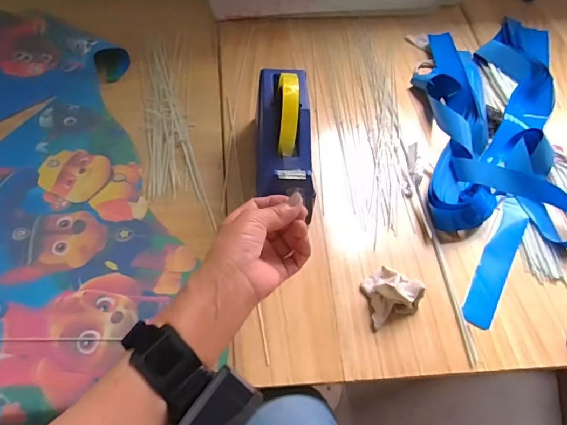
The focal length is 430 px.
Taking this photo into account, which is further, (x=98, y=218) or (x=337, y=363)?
(x=98, y=218)

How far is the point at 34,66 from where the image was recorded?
2.271 ft

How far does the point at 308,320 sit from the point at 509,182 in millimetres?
362

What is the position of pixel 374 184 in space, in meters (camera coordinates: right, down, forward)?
(0.126, -0.040, 0.615)

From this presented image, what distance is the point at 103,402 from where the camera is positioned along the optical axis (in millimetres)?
272

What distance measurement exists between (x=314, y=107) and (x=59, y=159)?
0.40m

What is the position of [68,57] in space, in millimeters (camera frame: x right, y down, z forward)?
(-373, -268, 712)

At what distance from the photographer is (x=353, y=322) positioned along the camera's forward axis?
0.50m

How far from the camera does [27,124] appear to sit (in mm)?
623

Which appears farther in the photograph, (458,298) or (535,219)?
(535,219)

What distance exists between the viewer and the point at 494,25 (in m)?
0.93

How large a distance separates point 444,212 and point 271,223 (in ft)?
0.94

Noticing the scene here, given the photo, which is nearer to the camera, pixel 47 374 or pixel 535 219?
pixel 47 374

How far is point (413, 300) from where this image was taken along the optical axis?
1.658 feet

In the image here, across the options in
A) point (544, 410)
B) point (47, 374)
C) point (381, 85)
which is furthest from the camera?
point (544, 410)

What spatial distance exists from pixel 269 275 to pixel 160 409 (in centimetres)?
13.3

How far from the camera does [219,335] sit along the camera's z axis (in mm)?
324

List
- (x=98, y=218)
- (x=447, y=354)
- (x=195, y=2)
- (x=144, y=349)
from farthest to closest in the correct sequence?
(x=195, y=2) → (x=98, y=218) → (x=447, y=354) → (x=144, y=349)

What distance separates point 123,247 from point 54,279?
0.285ft

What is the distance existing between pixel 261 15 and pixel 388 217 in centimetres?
49.2

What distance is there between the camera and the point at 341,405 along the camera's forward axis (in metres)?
0.98

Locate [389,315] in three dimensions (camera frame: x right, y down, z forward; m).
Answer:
(0.122, 0.120, 0.511)

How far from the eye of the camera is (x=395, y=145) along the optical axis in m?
0.66
